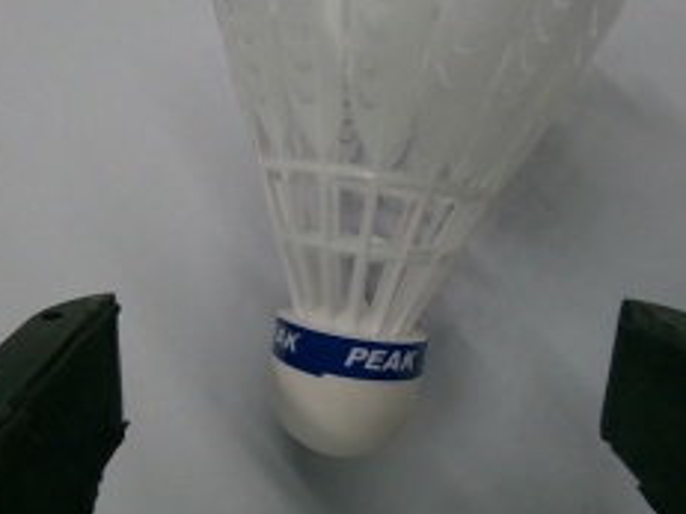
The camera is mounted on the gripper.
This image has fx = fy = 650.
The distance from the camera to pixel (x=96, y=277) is thirteen centimetres.
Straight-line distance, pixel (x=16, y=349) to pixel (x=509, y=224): nine centimetres.
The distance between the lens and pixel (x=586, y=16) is nine centimetres.
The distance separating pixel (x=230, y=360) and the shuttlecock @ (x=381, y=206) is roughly five centimetres.
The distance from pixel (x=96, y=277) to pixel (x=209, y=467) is five centimetres.
